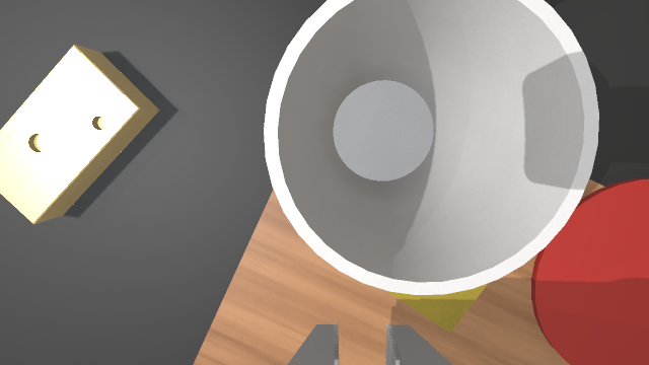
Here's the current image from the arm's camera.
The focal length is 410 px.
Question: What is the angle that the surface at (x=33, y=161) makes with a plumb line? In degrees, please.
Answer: 90

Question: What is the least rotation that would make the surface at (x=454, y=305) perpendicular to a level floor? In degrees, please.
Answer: 90

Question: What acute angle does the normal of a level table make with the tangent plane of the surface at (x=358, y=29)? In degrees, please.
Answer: 7

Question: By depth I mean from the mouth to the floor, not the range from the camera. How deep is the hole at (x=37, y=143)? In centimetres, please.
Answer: 0.3

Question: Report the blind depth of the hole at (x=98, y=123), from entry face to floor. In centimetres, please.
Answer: 0.4

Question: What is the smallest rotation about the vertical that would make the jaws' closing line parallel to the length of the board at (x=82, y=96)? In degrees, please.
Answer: 45

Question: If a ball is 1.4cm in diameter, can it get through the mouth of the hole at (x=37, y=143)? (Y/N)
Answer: N.

